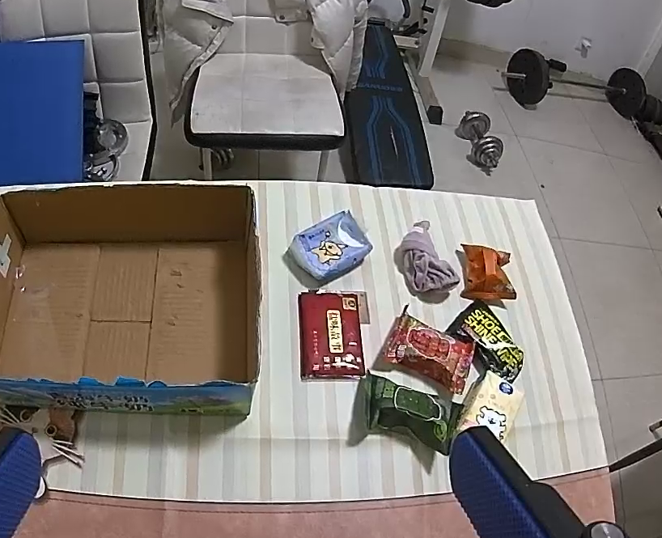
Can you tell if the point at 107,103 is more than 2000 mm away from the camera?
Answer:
No
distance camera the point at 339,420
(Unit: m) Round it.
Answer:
0.58 m
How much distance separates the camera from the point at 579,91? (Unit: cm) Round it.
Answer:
261 cm
